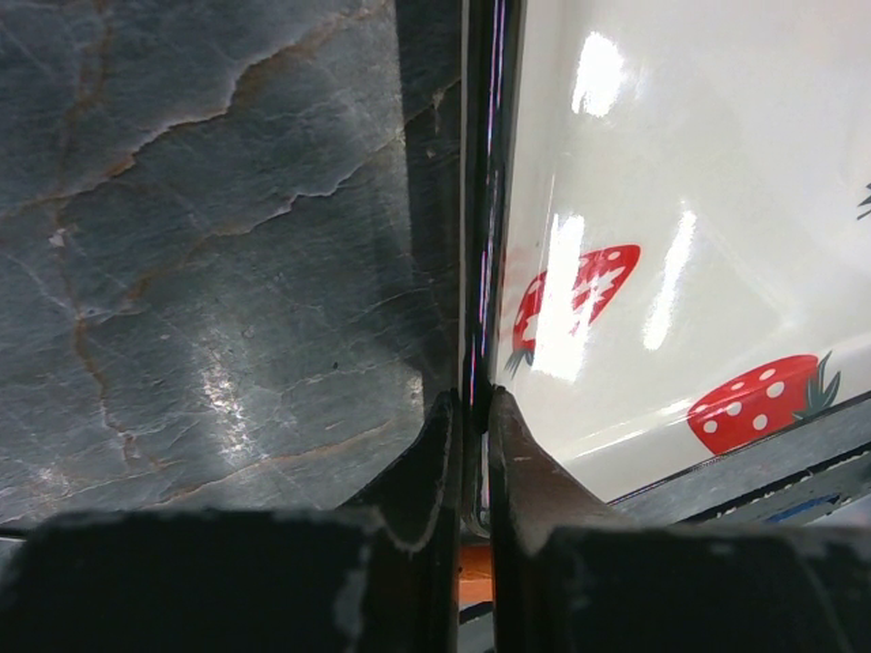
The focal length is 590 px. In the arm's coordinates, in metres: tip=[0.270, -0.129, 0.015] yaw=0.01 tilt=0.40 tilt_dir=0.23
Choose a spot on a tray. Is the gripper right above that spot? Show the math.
Tray: at (715, 204)
Spot straight below the gripper: (462, 371)
Gap right in the picture ~ 0.066 m
Gap up in the picture ~ 0.036 m
Picture right, in the arm's axes = (cos(yaw), sin(yaw)) = (cos(0.01), sin(0.01)) = (1.000, 0.010)
Picture up, in the arm's axes = (-sin(yaw), cos(yaw)) = (-0.010, 1.000)
Move = gap right * picture right + gap up * picture up = 0.066 * (1.000, 0.010) + 0.036 * (-0.010, 1.000) = (0.066, 0.037) m
New position = tip + move = (0.270, -0.129) + (0.066, 0.037) = (0.336, -0.092) m
Distance to move = sqrt(0.066**2 + 0.037**2) = 0.076 m
Lined up (within 0.02 m)? 0.076 >= 0.02, so no
